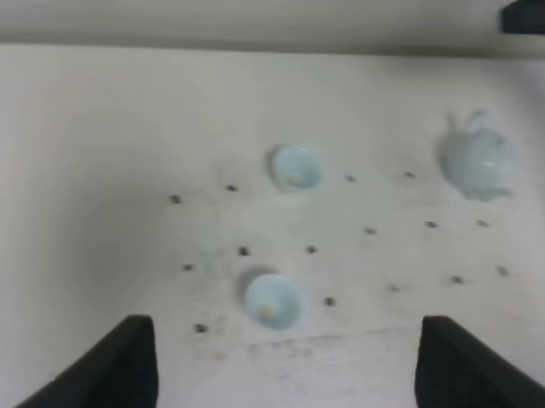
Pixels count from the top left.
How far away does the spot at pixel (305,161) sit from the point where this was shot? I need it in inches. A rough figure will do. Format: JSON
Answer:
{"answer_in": 24}
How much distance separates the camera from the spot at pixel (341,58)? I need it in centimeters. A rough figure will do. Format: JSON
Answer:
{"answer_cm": 74}
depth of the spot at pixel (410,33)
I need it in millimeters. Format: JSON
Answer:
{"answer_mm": 815}
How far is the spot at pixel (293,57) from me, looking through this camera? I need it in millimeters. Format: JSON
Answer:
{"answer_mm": 715}
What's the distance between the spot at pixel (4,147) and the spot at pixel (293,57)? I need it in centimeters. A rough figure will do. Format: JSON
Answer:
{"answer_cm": 38}
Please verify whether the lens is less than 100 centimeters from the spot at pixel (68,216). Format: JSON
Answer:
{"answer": true}
